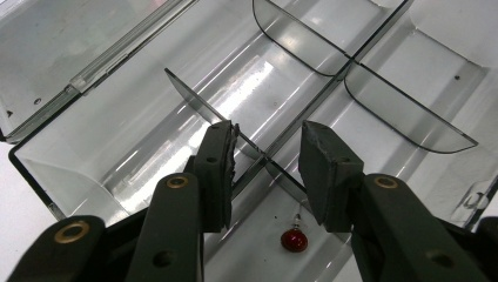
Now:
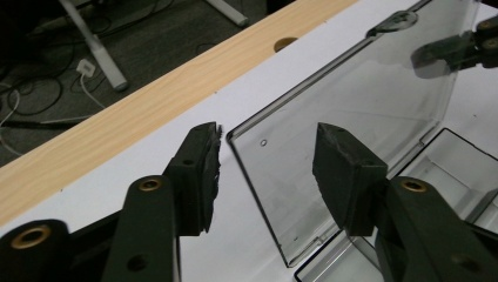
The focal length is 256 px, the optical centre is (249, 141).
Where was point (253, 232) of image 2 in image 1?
hidden
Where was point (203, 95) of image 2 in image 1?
out of view
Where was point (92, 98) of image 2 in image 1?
out of view
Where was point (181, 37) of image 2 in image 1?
out of view
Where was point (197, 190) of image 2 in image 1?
on the gripper
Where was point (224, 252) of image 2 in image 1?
out of view
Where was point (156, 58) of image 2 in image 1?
out of view
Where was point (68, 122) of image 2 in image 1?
out of view
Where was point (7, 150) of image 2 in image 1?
out of view
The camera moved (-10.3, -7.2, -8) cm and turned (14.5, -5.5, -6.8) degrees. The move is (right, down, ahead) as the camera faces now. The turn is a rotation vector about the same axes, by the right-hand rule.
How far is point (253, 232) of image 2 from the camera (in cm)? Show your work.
Match in image 1: hidden, so can't triangulate
Depth ≈ 22.9 cm
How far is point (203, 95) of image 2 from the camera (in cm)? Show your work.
Match in image 1: out of view, so can't triangulate
Depth ≈ 35.1 cm
